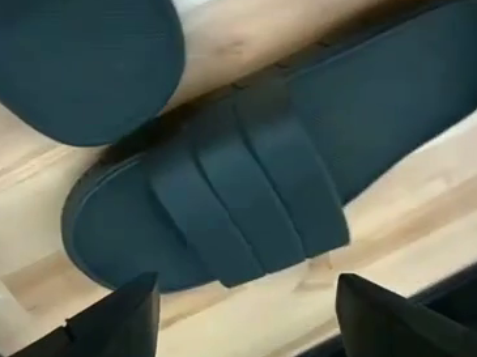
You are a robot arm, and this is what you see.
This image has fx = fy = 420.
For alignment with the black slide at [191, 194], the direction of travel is left.
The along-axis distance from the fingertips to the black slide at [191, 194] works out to 92 millimeters.
